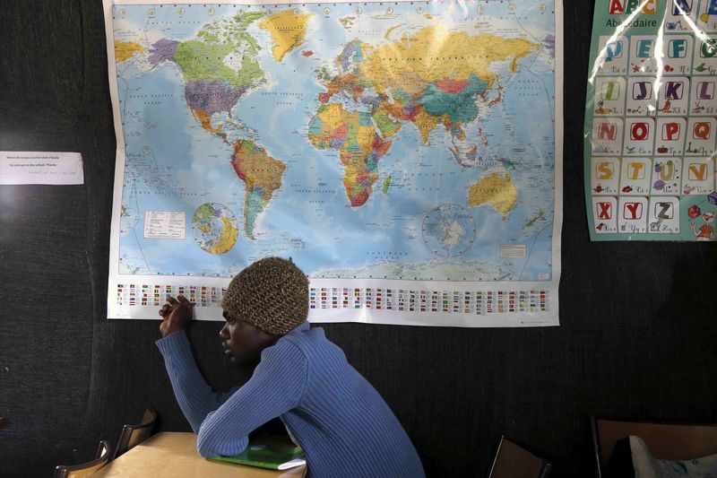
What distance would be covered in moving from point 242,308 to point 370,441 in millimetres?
535

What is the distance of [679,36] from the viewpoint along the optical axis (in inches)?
78.8

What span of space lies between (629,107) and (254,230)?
54.9 inches

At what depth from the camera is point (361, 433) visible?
1.62 metres

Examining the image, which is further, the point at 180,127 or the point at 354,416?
the point at 180,127

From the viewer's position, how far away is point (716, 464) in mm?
1883

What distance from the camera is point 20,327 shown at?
2252 millimetres

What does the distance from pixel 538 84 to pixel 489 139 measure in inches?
10.0

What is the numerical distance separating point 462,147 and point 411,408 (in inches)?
37.8

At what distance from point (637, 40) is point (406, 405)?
1.52 metres

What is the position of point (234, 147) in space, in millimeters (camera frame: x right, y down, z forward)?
(-455, -335, 2133)

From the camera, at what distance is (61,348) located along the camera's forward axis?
7.34 feet

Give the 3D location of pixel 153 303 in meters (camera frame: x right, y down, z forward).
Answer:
(-0.77, 0.24, 2.18)

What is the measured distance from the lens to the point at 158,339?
2195mm

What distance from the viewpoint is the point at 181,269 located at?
216 centimetres

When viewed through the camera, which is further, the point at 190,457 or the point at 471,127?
the point at 471,127

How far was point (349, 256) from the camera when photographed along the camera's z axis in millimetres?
2109

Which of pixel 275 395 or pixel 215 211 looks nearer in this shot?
pixel 275 395

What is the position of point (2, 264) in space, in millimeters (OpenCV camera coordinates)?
(-1382, 97, 2258)

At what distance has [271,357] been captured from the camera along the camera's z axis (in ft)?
5.25

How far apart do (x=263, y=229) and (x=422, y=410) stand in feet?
2.88
